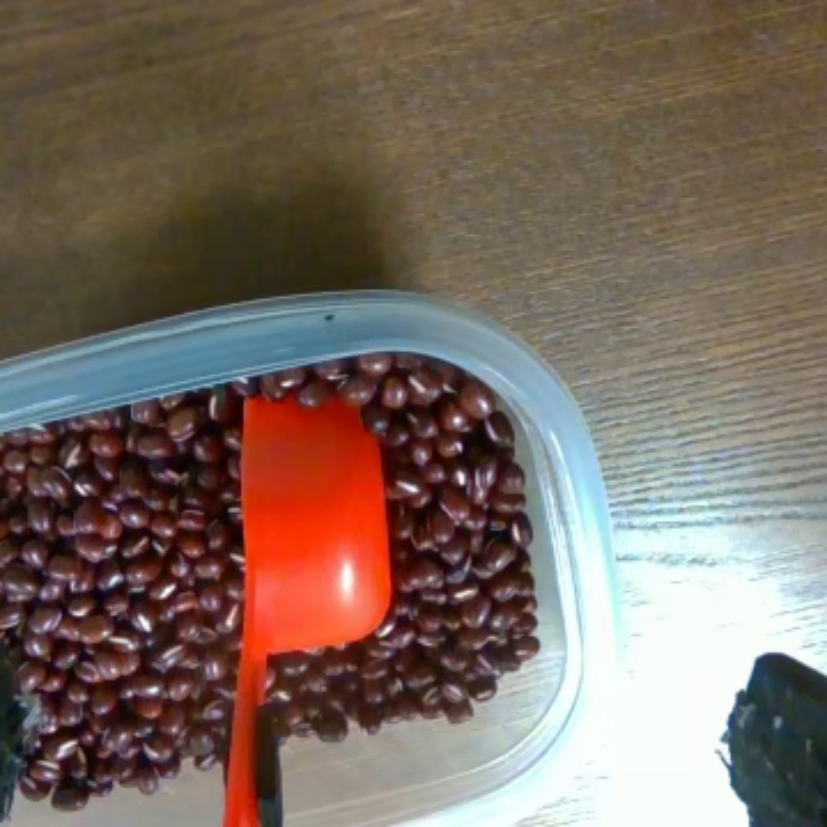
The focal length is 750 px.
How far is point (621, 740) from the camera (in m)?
0.240
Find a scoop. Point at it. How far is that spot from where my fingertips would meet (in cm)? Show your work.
Where the fingertips would meet: pixel (387, 685), depth ≈ 9.5 cm
Scoop: pixel (315, 536), depth ≈ 14.5 cm
Ahead = object depth - fingertip depth = 14.5 - 9.5 = 5.0 cm
Right of the fingertips ≈ -1.4 cm
Down from the fingertips ≈ -1.1 cm
Distance = √(ahead² + right² + down²) = √(5.0² + (-1.4)² + (-1.1)²) = 5.3 cm
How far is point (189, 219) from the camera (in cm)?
19.6
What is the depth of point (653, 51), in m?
0.191
